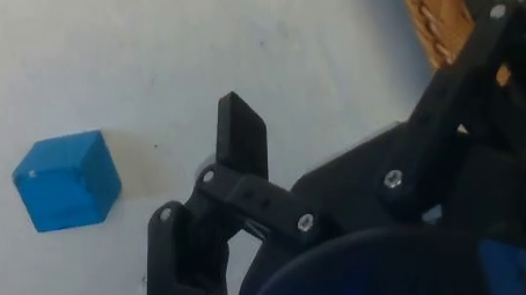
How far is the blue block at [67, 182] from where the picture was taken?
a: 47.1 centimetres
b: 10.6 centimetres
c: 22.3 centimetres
a
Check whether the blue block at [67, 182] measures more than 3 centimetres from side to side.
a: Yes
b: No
a
